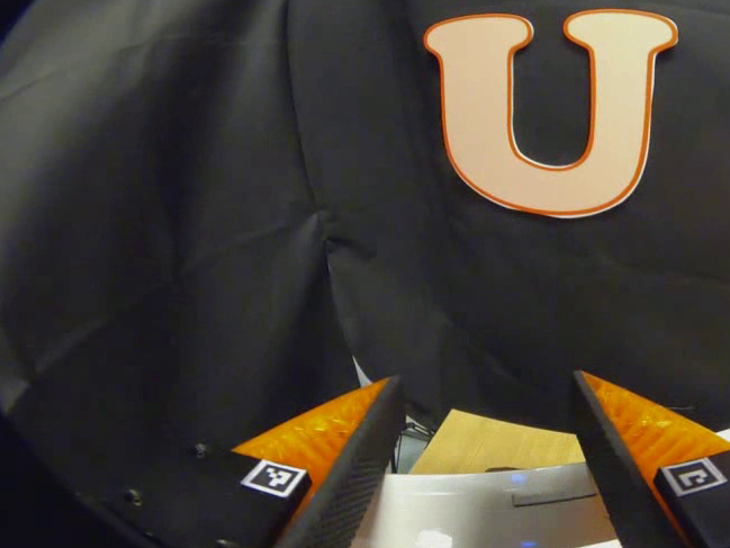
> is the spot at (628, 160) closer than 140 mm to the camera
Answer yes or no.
No
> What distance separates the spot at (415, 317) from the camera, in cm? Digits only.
74.2
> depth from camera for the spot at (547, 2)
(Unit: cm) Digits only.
27.6
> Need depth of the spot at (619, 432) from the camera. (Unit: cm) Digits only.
8.1
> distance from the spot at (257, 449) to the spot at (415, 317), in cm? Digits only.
66.1
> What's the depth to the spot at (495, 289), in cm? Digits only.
53.4
